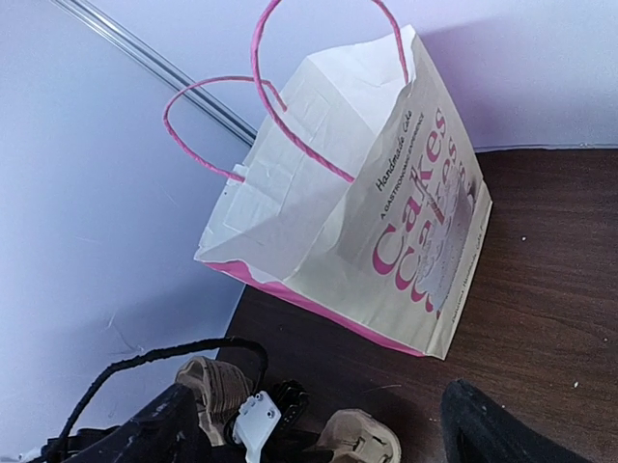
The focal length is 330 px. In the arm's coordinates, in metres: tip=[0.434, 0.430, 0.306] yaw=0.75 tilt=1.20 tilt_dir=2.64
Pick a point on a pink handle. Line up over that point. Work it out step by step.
Pink handle: at (230, 176)
Where the gripper would land: (495, 415)
Gap right in the image ≈ -0.096 m
Gap up in the image ≈ 0.185 m
Image right, in the arm's axes = (cos(yaw), sin(yaw)) = (cos(0.75), sin(0.75)) = (0.732, 0.682)
Image up, in the arm's axes = (-sin(yaw), cos(yaw)) = (-0.682, 0.732)
Move = gap right * image right + gap up * image up = -0.096 * (0.732, 0.682) + 0.185 * (-0.682, 0.732) = (-0.196, 0.070) m
New position = tip + move = (0.434, 0.430) + (-0.196, 0.070) = (0.238, 0.500) m
Length of the move = sqrt((-0.196)^2 + 0.070^2) = 0.208 m
Already lined up (within 0.02 m)? 0.208 >= 0.02, so no
